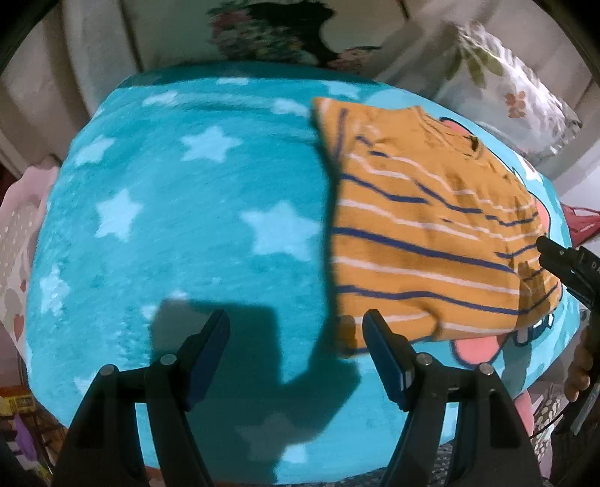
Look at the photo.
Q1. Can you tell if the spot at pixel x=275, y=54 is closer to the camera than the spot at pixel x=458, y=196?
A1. No

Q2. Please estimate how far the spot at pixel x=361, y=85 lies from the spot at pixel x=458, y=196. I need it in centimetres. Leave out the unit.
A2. 21.8

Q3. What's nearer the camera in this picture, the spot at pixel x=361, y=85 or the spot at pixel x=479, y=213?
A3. spot at pixel x=479, y=213

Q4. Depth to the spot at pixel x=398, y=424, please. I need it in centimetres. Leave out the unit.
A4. 13.7

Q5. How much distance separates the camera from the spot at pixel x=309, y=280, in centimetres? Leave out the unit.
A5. 16.9

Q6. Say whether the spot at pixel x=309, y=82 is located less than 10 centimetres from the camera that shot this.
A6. No

